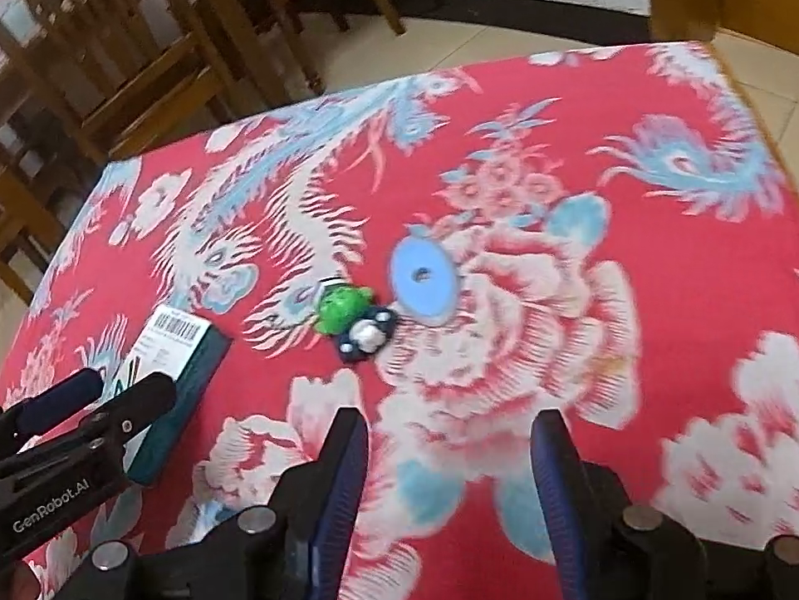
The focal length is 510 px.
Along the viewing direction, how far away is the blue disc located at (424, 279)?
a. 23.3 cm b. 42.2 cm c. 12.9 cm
a. 23.3 cm
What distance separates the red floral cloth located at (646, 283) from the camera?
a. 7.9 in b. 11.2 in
a. 7.9 in
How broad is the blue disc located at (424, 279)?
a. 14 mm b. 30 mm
b. 30 mm
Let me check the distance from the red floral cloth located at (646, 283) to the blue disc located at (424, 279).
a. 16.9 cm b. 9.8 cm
b. 9.8 cm
